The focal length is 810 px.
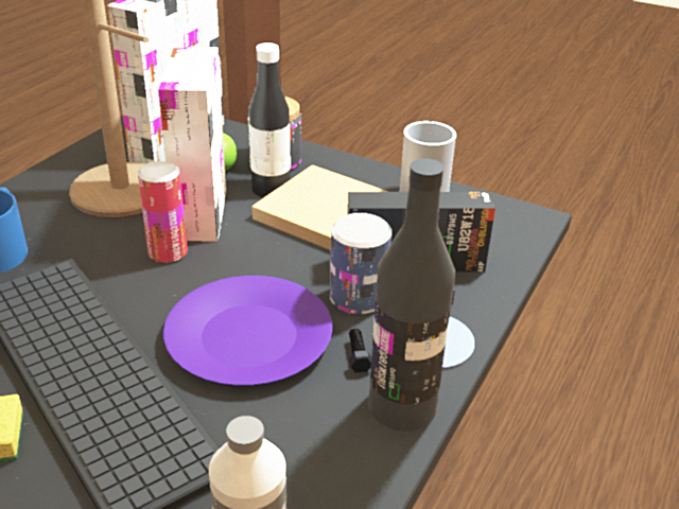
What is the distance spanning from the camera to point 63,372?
90.0 centimetres

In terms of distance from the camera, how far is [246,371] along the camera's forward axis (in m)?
0.92

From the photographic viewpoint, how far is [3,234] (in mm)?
1052

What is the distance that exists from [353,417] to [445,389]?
114 mm

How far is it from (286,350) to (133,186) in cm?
43.9

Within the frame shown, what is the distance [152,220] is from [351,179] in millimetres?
338

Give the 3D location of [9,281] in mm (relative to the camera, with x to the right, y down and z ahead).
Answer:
(-423, 35, 1032)

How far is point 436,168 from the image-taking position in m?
0.72

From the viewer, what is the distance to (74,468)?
0.80 meters

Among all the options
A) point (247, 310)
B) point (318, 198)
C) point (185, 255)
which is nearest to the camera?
point (247, 310)

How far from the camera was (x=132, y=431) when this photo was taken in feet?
2.74

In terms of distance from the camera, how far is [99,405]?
0.86 metres

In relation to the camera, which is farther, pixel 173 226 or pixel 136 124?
pixel 136 124

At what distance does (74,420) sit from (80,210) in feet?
1.47

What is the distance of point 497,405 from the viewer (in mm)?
2123

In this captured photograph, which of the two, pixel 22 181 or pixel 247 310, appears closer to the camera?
pixel 247 310

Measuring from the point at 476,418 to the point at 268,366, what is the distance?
4.158ft

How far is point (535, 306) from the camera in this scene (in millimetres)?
2469

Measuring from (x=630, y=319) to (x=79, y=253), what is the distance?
1.82m

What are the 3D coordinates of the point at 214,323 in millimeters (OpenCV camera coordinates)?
(-154, 86, 995)

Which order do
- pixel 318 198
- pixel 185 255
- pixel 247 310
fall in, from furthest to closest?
pixel 318 198
pixel 185 255
pixel 247 310

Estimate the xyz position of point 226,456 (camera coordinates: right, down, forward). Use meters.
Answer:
(-0.093, 0.167, 0.666)
